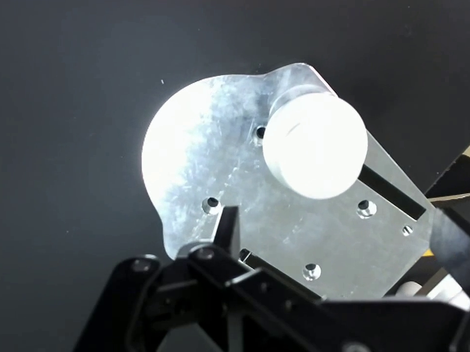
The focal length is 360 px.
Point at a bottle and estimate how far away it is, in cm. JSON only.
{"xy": [316, 146], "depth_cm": 16.7}
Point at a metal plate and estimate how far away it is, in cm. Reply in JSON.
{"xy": [190, 146], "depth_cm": 26.9}
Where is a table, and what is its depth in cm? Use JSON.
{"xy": [44, 161], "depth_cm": 29.8}
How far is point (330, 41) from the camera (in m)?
0.262
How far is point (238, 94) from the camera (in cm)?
25.7
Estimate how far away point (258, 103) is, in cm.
25.8
